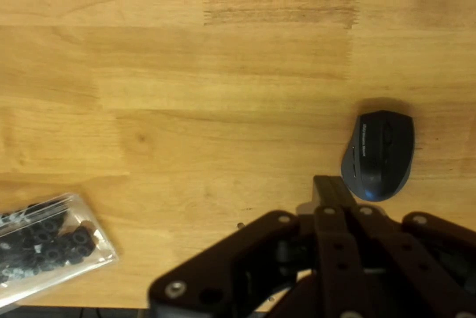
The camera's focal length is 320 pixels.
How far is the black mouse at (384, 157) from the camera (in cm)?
29.6
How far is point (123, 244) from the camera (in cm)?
40.8
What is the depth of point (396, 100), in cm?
31.3
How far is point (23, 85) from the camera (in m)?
0.317
